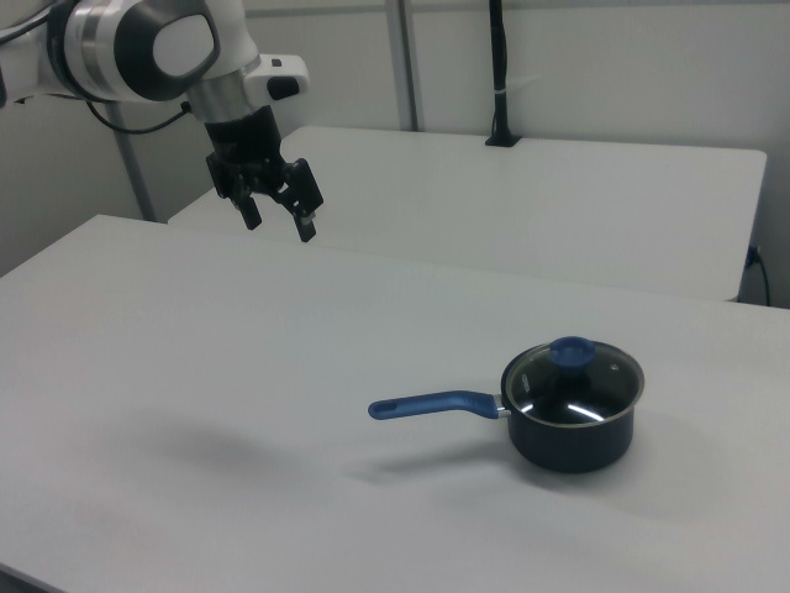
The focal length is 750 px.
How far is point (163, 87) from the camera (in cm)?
68.8
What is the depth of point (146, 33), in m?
0.659
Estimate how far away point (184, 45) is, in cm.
68.7
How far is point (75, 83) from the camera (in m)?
0.713
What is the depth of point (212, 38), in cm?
71.3
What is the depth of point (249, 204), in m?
0.932
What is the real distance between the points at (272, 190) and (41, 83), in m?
0.255
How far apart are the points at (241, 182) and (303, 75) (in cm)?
15.4
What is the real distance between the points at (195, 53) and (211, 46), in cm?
2.3
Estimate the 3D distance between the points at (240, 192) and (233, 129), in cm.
10.7
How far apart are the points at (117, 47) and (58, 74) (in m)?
0.099
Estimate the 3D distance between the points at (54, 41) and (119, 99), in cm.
7.5
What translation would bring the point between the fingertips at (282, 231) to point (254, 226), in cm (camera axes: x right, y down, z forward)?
-3.8, -0.8, 2.2
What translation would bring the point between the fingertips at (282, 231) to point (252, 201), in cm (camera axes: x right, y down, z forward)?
-3.8, -3.8, 1.0
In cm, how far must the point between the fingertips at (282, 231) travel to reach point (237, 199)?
6.6
